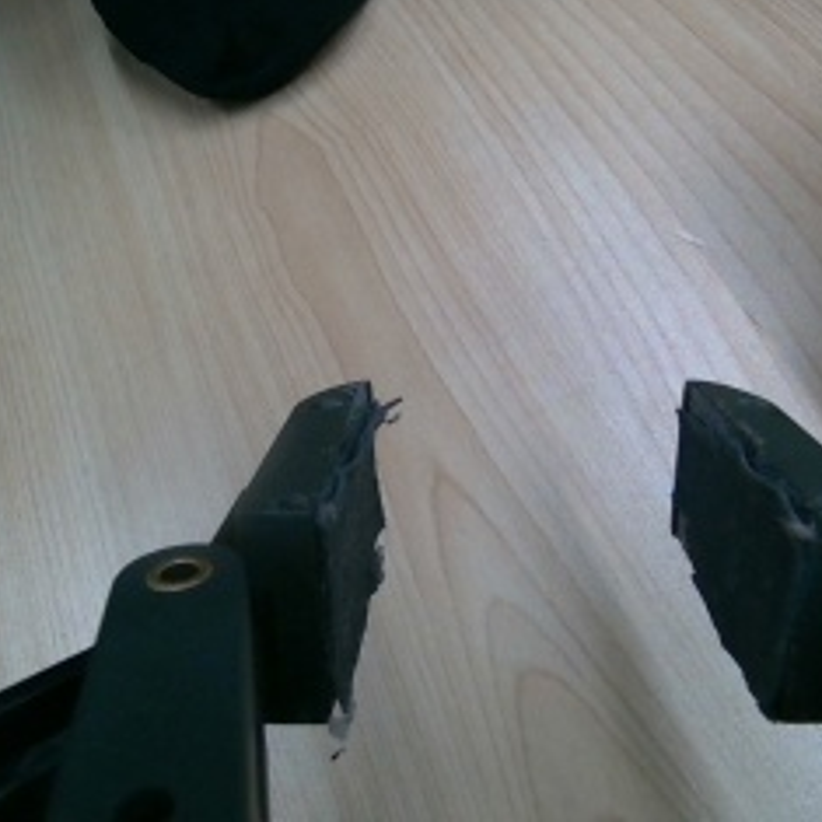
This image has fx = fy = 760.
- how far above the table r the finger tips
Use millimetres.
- The drop is 57mm.
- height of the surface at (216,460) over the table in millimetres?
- Its height is 0mm.
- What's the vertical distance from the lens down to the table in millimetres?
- It's 163mm up.
